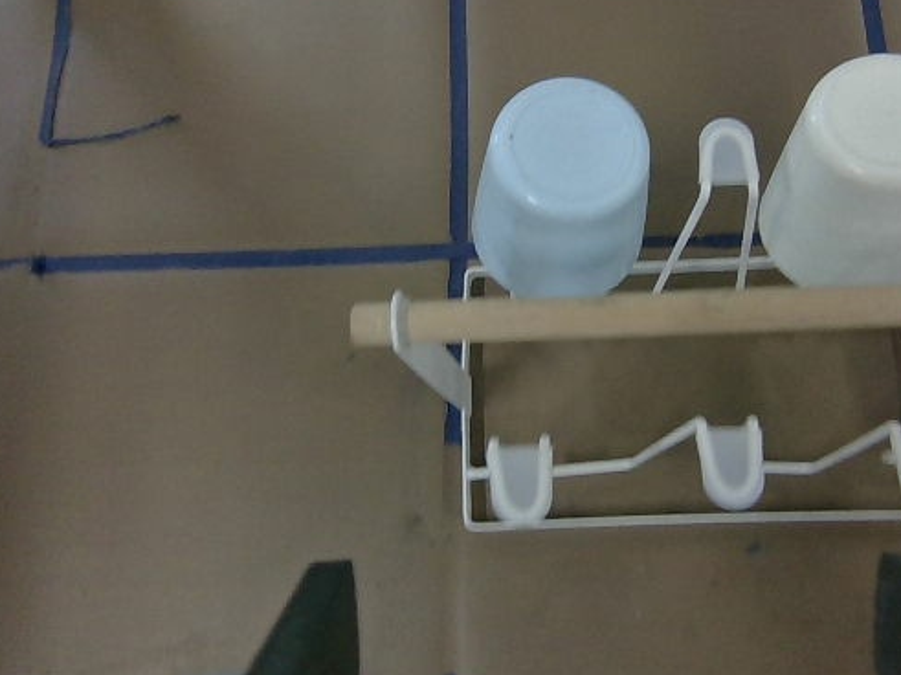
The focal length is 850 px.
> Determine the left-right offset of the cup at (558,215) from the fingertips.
Left: 0.4 inches
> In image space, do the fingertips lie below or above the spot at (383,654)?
Above
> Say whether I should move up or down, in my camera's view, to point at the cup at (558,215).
Up
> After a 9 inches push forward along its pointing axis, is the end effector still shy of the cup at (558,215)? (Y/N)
N
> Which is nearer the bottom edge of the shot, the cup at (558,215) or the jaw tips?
The jaw tips
